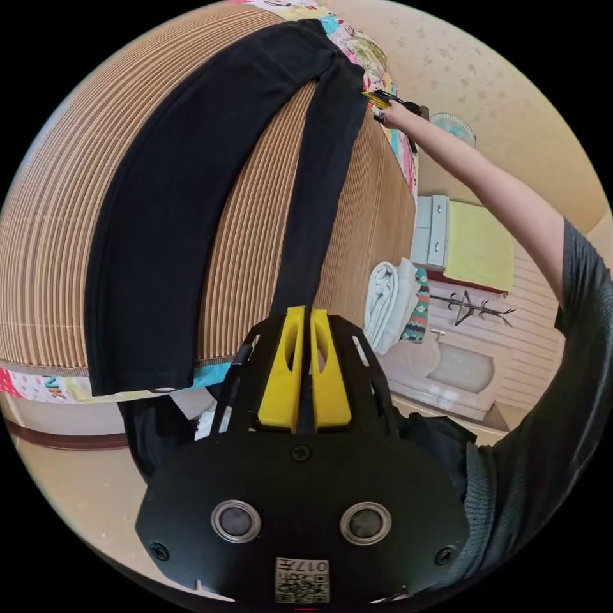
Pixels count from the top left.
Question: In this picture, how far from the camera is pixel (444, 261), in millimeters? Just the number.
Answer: 1595

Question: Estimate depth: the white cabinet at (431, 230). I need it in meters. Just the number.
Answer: 1.674

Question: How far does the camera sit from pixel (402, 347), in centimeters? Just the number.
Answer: 245.9

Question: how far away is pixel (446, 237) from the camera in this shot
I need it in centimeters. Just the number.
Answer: 156.9

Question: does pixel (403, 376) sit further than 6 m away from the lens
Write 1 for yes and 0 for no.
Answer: 0

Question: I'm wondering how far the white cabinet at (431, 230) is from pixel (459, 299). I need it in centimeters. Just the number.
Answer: 95.2

